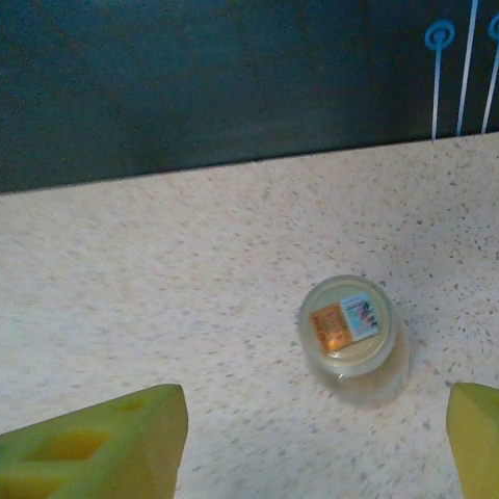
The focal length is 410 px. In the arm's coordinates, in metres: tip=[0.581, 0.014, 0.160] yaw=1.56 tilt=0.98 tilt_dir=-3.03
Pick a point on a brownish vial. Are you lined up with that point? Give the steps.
Brownish vial: pixel (350, 338)
Spot straight below the gripper: (366, 450)
Error right in the image ~ 0.004 m
Error up in the image ~ 0.034 m
Image right, in the arm's axes = (cos(yaw), sin(yaw)) = (cos(1.56), sin(1.56)) = (0.011, 1.000)
Image up, in the arm's axes = (-sin(yaw), cos(yaw)) = (-1.000, 0.011)
Move = error right * image right + error up * image up = 0.004 * (0.011, 1.000) + 0.034 * (-1.000, 0.011) = (-0.034, 0.004) m
Goal = tip + move = (0.581, 0.014) + (-0.034, 0.004) = (0.547, 0.018) m
Distance to move = sqrt((-0.034)**2 + 0.004**2) = 0.034 m
Lined up (within 0.02 m)? 0.034 >= 0.02, so no
